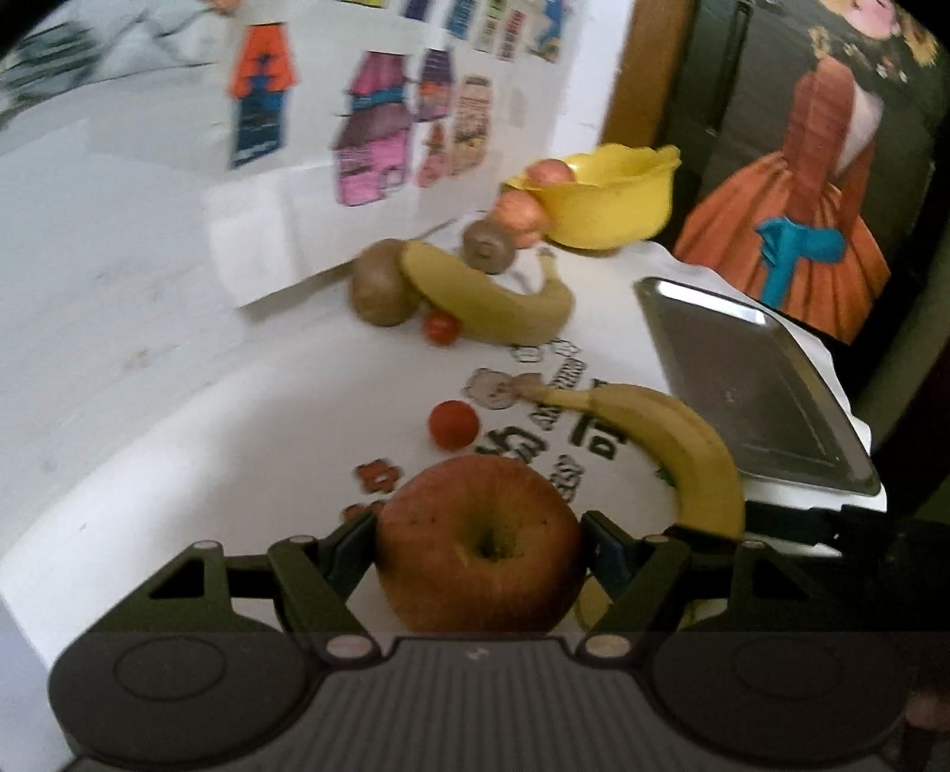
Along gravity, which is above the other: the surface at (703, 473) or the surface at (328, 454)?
The surface at (703, 473) is higher.

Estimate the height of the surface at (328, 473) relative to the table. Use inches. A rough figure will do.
Its height is 0 inches.

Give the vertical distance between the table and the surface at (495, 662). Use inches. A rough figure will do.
It's 4 inches up.

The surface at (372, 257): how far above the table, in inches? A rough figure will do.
It's 2 inches up.

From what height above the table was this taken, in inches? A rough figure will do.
It's 7 inches up.

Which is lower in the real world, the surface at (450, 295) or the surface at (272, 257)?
It's the surface at (450, 295).

